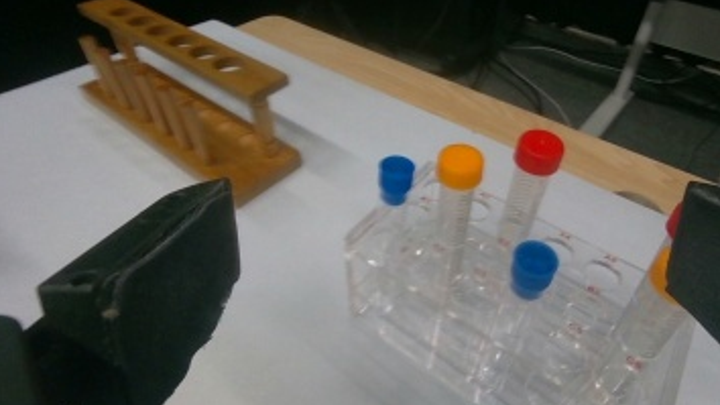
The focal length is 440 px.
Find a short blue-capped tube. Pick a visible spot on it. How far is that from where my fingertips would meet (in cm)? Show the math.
Where the fingertips would meet: pixel (441, 196), depth ≈ 11.2 cm
Short blue-capped tube: pixel (395, 165), depth ≈ 19.9 cm
Ahead = object depth − fingertip depth = 19.9 − 11.2 = 8.7 cm
Right of the fingertips ≈ -1.3 cm
Down from the fingertips ≈ -0.8 cm
Distance = √(ahead² + right² + down²) = √(8.7² + (-1.3)² + (-0.8)²) = 8.8 cm
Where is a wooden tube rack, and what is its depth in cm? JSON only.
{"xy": [222, 147], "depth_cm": 36.3}
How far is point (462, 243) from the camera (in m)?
0.23
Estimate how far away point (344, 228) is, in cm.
32.3
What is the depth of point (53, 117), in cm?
41.1
